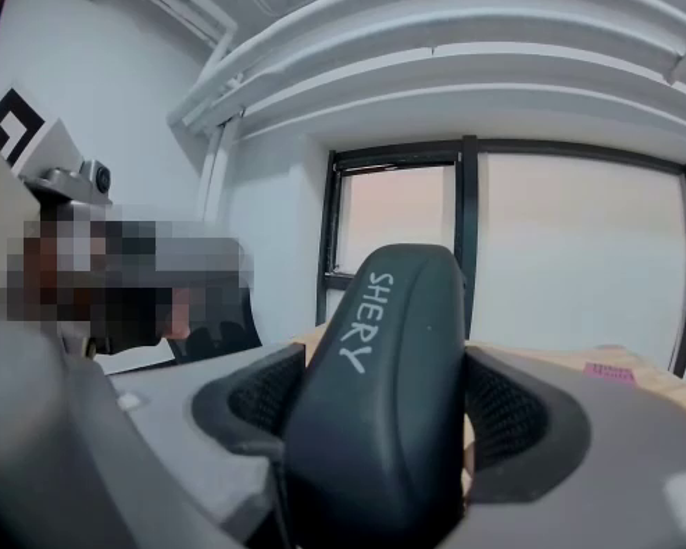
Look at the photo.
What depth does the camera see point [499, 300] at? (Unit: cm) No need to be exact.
95 cm
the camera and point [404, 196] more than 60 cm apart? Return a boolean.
true
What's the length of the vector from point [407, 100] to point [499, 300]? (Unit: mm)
1196 mm
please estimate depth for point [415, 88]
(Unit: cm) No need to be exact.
80 cm
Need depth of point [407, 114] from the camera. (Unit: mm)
844 mm
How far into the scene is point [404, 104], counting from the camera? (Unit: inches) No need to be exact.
33 in
